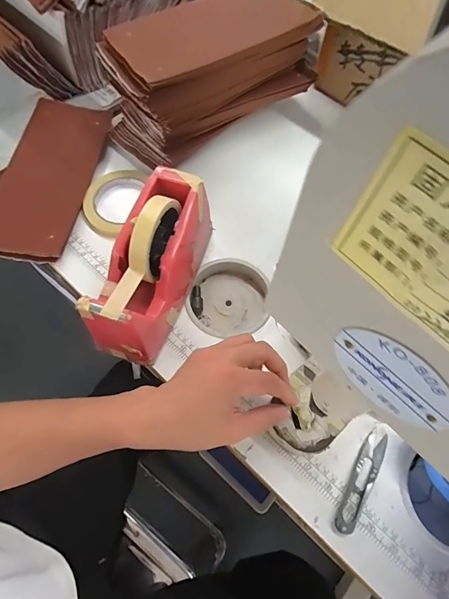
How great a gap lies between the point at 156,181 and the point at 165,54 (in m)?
0.22

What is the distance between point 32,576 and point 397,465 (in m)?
0.41

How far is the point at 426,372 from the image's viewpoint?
0.12 metres

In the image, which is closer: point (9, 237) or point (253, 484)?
point (9, 237)

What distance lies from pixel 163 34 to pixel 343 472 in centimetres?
56.0

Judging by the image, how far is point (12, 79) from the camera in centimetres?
61.8

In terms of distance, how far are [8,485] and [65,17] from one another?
0.56 metres

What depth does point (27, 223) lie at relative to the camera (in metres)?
0.46

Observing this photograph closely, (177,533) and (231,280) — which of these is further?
(177,533)

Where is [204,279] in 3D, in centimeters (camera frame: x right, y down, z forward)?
(-2.6, -2.6, 47.9)

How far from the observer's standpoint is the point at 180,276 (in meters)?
0.42

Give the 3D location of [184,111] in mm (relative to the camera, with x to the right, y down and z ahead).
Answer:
(-49, -228, 445)

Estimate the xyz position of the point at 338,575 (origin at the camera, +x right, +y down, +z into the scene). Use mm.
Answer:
(277, 672, 885)

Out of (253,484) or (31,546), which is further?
(253,484)

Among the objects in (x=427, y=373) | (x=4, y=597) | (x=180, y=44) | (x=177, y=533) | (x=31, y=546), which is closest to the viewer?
(x=427, y=373)

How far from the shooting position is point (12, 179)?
50.0cm

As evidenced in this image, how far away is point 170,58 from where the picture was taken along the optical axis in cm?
50.1

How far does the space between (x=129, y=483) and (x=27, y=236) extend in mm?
401

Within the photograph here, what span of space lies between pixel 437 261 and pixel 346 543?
1.139 feet

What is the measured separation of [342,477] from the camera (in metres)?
0.37

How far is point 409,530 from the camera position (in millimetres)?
347

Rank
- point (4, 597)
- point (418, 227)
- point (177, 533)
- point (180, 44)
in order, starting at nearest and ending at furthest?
point (418, 227) → point (4, 597) → point (180, 44) → point (177, 533)

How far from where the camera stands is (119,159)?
20.63 inches
